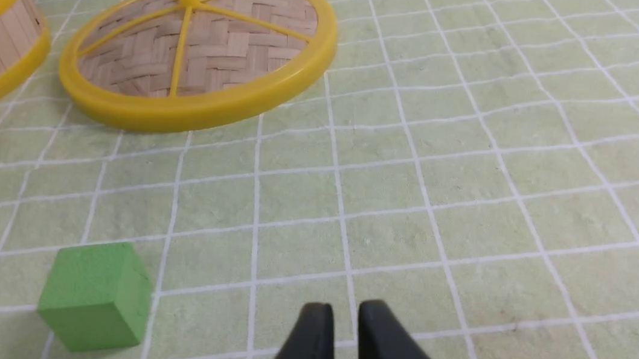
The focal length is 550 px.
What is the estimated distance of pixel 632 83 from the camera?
376 millimetres

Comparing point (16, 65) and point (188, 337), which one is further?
point (16, 65)

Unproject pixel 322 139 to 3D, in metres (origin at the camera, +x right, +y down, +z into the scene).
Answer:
(0.002, -0.026, 0.358)

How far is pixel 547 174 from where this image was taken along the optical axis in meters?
0.316

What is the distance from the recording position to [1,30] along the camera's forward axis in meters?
0.436

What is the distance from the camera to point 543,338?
0.237 meters

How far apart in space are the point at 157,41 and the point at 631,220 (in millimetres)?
339

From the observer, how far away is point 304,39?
16.91 inches

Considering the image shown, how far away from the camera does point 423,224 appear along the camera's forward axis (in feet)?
0.966

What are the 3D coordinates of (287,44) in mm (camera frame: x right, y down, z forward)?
(-25, -102, 421)

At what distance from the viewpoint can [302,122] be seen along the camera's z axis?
0.375m

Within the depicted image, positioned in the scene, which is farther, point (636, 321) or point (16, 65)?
point (16, 65)

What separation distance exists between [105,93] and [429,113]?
0.756 feet

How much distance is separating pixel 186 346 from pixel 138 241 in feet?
0.261

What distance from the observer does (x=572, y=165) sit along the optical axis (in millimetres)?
319

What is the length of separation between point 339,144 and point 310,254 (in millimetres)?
93

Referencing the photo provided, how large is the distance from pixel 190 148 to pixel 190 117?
25mm

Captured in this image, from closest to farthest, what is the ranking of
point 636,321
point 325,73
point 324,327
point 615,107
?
point 324,327, point 636,321, point 615,107, point 325,73

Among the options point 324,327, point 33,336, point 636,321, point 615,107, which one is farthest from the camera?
point 615,107

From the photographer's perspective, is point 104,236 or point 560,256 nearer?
point 560,256

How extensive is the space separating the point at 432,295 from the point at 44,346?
186 mm

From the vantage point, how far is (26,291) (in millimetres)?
285

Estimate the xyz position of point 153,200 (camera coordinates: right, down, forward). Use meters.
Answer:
(-0.100, 0.012, 0.330)
